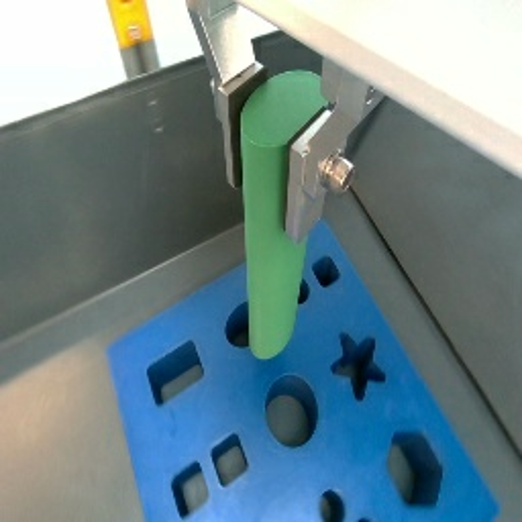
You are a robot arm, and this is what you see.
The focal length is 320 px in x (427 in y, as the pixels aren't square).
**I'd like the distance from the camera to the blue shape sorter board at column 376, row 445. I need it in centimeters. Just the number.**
24.9

